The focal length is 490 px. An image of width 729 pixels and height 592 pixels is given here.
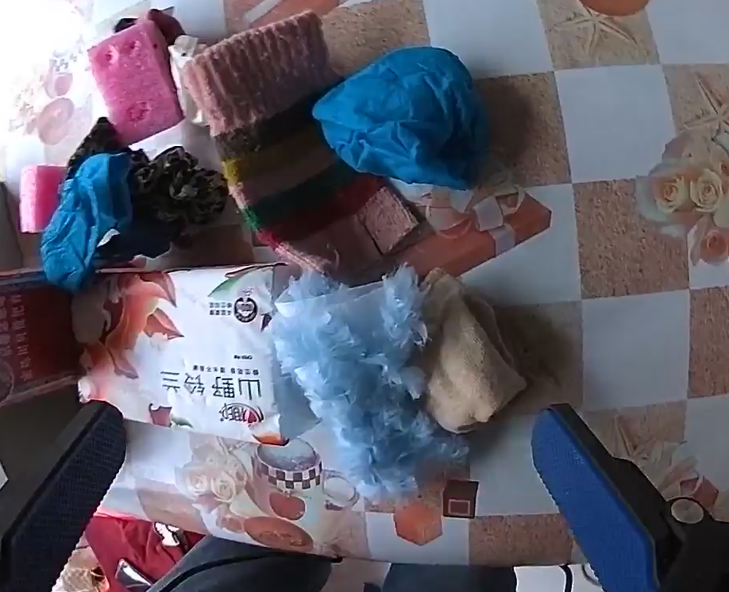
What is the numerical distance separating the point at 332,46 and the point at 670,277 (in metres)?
0.237

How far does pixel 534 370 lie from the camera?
0.262 meters

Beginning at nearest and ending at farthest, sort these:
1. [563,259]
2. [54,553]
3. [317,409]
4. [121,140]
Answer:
[54,553]
[317,409]
[563,259]
[121,140]

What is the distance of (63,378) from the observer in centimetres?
26.8

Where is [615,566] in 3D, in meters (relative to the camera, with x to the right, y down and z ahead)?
(0.045, 0.048, 0.069)

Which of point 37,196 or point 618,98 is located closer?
point 618,98

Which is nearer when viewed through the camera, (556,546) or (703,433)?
(703,433)

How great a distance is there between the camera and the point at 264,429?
0.795ft

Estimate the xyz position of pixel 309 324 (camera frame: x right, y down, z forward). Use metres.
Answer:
(-0.024, 0.013, 0.211)

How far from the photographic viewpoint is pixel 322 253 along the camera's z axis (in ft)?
0.795

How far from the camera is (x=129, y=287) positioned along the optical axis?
25.6 centimetres

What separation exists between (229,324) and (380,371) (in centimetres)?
7.9

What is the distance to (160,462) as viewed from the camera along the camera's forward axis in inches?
13.51

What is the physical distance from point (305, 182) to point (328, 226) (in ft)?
0.090

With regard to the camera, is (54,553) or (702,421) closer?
(54,553)

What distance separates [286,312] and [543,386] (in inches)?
5.89

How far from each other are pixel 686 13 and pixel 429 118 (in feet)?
0.585

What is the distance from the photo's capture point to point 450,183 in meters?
0.228

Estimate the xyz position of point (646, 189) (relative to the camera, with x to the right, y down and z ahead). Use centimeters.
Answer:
(15.4, -5.5, 23.0)

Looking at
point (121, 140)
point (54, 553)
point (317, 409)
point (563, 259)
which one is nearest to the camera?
point (54, 553)

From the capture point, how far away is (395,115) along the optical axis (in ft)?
0.693

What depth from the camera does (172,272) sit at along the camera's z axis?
9.81 inches

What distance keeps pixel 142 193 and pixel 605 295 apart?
0.270 meters
